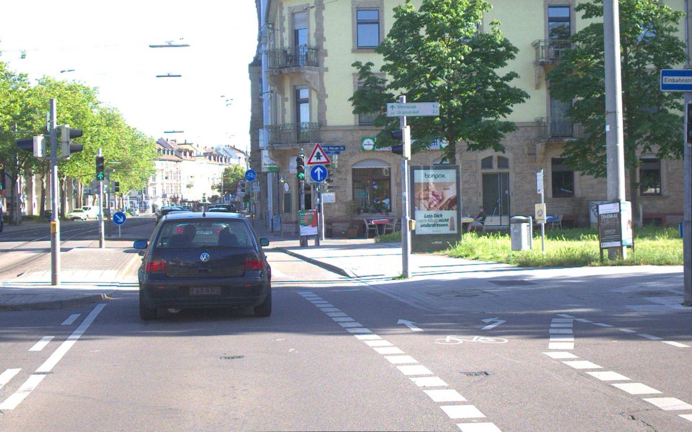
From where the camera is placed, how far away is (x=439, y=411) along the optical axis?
8.91m

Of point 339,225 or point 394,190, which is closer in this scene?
point 339,225

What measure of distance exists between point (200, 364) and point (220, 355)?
698 mm

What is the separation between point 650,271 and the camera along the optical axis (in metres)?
22.9

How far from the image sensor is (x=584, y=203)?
57282 mm

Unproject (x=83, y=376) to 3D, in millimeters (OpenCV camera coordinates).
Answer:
(-2316, 1455, 10988)

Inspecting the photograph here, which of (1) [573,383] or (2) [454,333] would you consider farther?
(2) [454,333]

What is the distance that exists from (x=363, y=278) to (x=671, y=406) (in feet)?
53.5

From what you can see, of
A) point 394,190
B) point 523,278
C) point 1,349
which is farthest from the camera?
point 394,190

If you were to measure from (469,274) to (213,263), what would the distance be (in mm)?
10662

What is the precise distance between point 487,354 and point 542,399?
259 cm

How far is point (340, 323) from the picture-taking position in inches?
615

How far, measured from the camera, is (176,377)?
10960 mm

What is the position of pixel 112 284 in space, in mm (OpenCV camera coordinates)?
(-4459, 1398, 23793)

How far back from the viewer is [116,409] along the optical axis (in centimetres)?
916

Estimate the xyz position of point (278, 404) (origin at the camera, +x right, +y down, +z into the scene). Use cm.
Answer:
(-49, 143, 922)

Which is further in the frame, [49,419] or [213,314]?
[213,314]

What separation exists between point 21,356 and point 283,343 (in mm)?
2746

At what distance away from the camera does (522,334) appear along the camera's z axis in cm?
1385

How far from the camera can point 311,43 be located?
62836 mm

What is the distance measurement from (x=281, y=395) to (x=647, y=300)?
9.54 m

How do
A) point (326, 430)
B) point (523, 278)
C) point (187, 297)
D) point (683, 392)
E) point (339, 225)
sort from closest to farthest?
point (326, 430)
point (683, 392)
point (187, 297)
point (523, 278)
point (339, 225)

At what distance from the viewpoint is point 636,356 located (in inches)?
458
